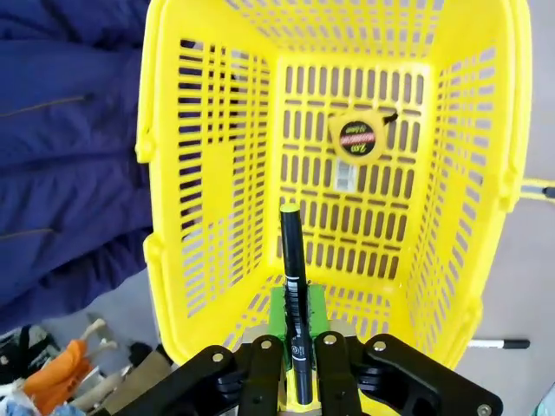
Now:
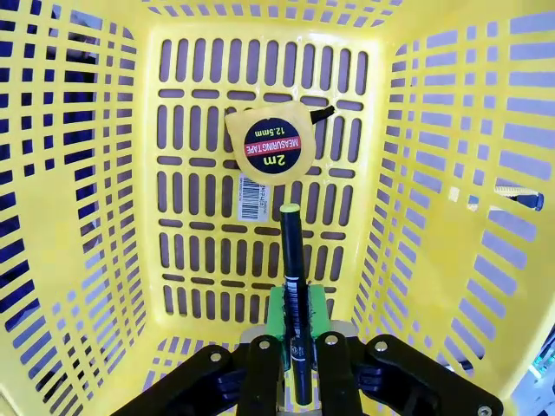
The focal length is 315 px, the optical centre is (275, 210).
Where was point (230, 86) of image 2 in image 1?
[331, 98]
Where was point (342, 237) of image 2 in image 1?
[406, 207]
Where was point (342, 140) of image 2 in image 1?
[406, 137]
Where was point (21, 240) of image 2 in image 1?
[200, 179]
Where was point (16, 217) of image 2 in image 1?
[199, 166]
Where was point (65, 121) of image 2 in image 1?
[230, 116]
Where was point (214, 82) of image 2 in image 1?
[321, 96]
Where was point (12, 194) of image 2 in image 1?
[200, 153]
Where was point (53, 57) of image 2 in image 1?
[223, 78]
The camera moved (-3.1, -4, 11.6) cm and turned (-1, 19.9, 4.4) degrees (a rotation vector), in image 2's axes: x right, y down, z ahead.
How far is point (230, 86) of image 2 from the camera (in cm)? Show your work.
Match in image 1: (331, 98)
Lens distortion: too large to triangulate
Depth: about 22.2 cm
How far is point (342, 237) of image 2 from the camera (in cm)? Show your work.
Match in image 1: (406, 207)
Lens distortion: too large to triangulate
Depth: about 26.2 cm
